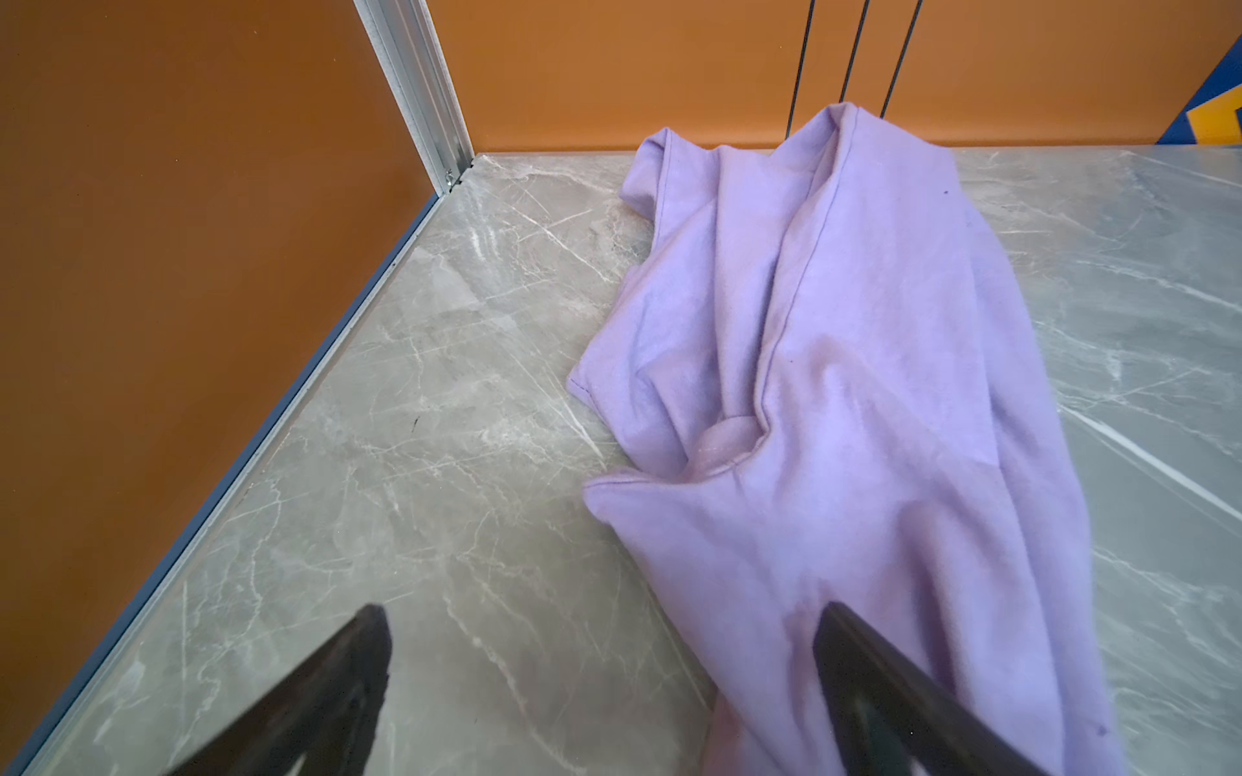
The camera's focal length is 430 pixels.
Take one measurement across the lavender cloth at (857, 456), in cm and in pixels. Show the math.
Real size ≈ 17.7 cm
Edges: (585, 497), (1059, 427)
Size in pixels = √((1059 - 585)² + (497 - 427)²) = 479 px
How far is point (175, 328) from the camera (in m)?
0.253
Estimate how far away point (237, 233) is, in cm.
28.1
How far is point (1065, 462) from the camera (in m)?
0.153
